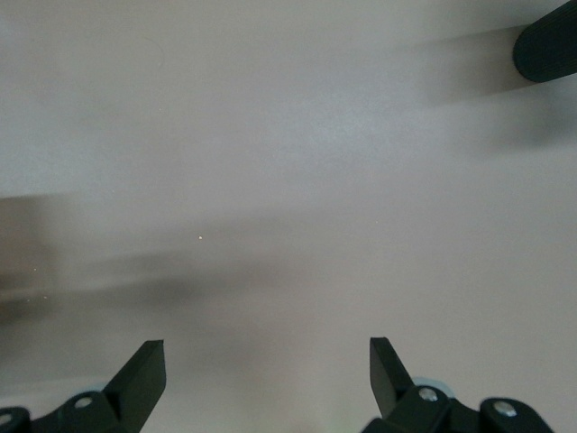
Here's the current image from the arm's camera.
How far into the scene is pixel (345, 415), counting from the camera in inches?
26.2
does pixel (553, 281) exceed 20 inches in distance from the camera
yes
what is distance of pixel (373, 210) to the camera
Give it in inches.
23.8
